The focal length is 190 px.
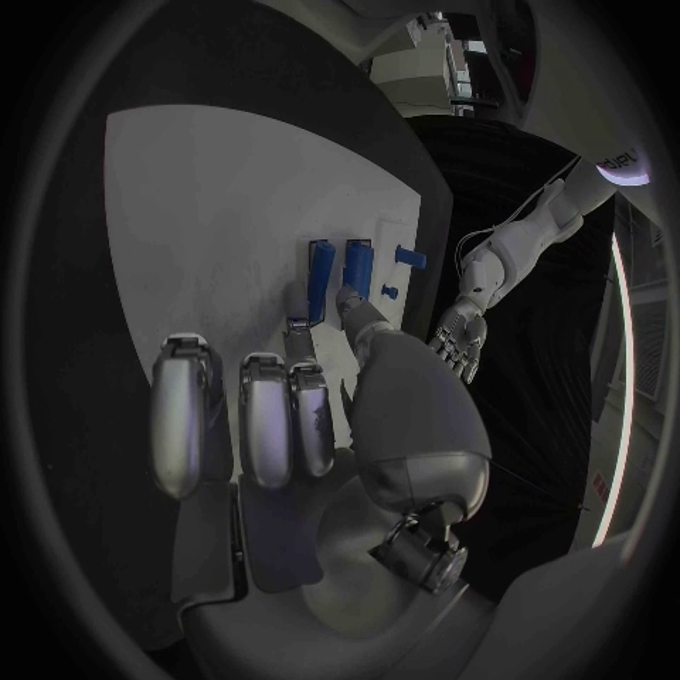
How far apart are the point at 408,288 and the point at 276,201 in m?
0.32

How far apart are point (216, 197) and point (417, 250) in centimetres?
36.4

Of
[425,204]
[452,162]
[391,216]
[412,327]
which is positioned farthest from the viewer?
[452,162]

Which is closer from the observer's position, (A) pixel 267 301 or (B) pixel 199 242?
(B) pixel 199 242

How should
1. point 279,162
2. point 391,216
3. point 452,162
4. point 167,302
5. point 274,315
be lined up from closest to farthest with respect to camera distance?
point 167,302 < point 279,162 < point 274,315 < point 391,216 < point 452,162

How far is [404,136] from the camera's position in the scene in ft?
0.68

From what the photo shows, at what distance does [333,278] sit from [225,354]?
0.10m

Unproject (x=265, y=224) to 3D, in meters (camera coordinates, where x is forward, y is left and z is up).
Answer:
(0.108, 0.045, 0.058)

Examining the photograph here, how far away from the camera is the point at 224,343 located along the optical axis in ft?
0.35

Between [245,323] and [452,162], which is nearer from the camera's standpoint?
[245,323]

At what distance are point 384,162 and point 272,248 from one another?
0.17m

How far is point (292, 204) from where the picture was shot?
0.387 ft

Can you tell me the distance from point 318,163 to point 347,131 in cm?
5.1

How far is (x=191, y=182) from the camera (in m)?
0.07

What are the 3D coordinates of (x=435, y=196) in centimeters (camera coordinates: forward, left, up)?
(37.6, -24.2, 27.8)

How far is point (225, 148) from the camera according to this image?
73mm

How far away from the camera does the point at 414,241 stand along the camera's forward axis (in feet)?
1.05

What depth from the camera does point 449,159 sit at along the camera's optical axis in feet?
3.13

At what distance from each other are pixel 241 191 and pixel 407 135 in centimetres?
26.9

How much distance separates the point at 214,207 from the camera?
0.265ft

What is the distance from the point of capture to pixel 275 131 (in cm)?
9.1

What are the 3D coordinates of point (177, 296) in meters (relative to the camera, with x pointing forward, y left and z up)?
(0.078, 0.083, 0.018)

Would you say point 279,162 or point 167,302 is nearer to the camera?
point 167,302
